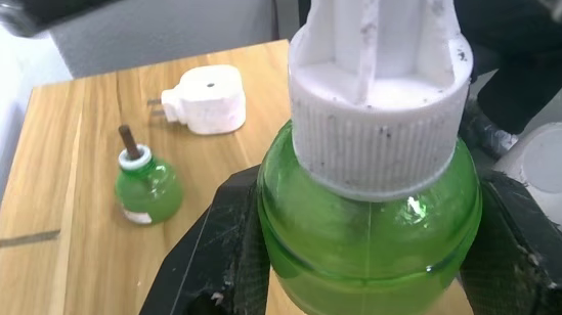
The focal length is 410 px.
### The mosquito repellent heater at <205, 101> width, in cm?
approximately 7.6 cm

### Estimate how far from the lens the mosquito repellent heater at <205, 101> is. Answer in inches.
approximately 14.1 in

